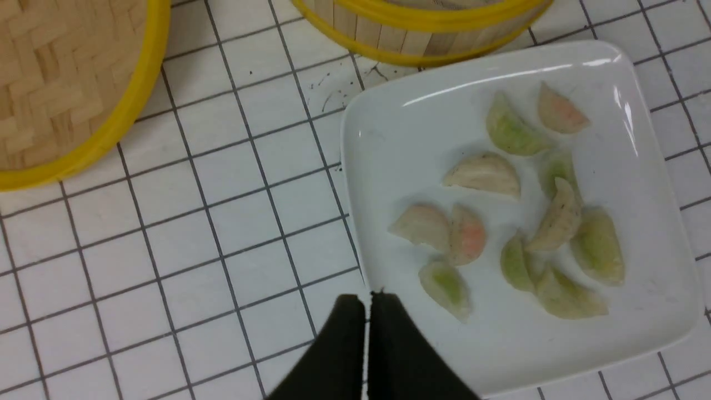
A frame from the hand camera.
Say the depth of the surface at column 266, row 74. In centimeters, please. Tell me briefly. Close to 39.1 centimeters.
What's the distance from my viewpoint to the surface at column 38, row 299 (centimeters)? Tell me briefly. 35.8 centimeters from the camera.
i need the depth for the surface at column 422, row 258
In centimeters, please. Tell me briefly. The camera is 37.0 centimeters from the surface at column 422, row 258.
